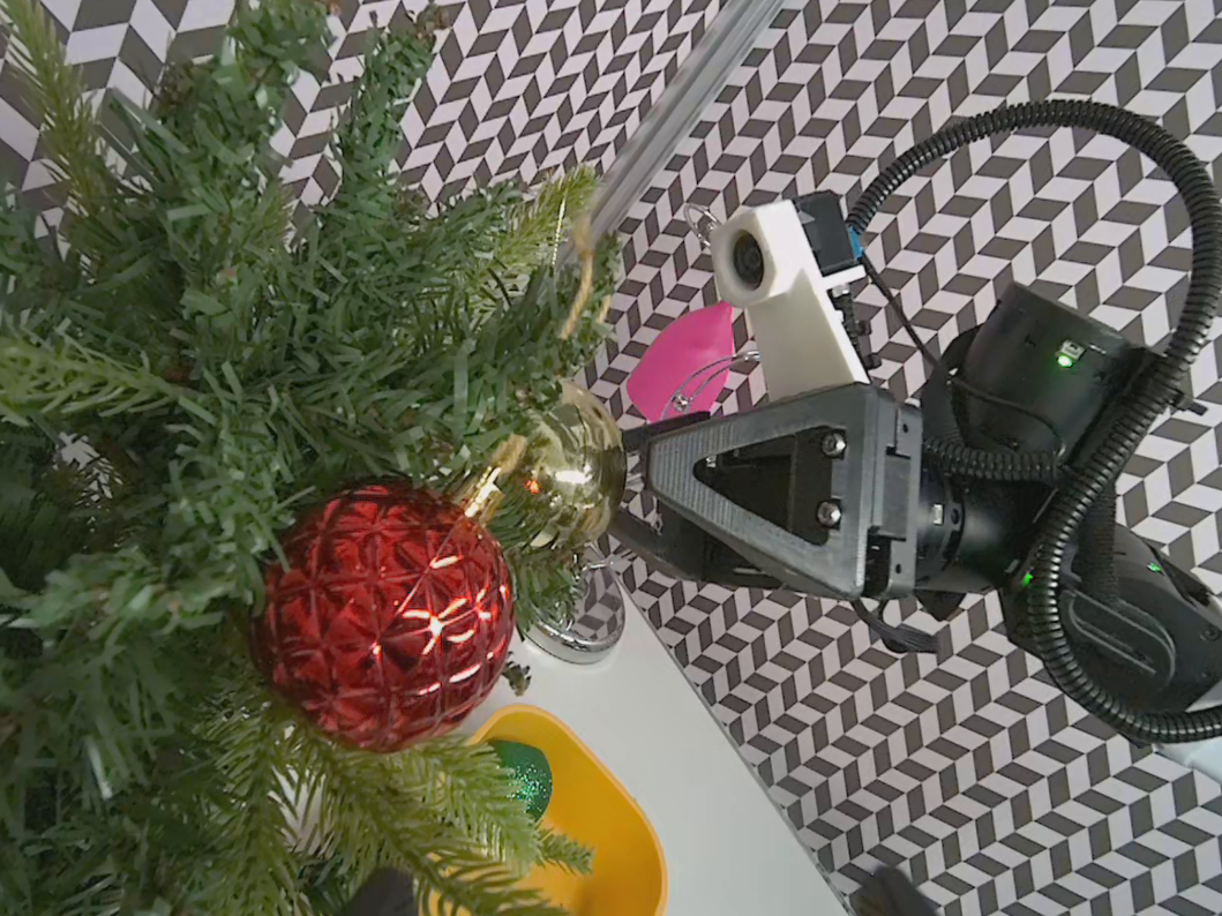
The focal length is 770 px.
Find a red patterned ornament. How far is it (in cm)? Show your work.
Location: (385, 621)
Edge pixels: (292, 530), (484, 698)
Apparent span = sqrt((484 - 292)^2 + (698 - 530)^2) = 255 px
Real span ≈ 5.1 cm
Distance = focal length * real span / apparent span = 770 * 5.1 / 255 = 15.4 cm
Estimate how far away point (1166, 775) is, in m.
0.637
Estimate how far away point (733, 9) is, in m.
0.733
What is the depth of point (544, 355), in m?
0.157
